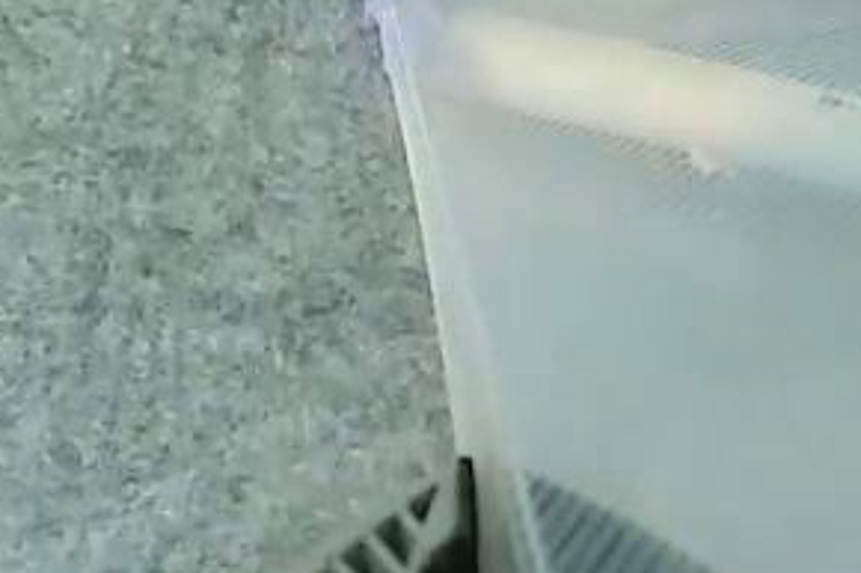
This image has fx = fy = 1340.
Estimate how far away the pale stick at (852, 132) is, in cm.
25.4
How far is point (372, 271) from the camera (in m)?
0.263
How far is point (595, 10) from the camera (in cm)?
25.0
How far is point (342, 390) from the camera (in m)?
0.262
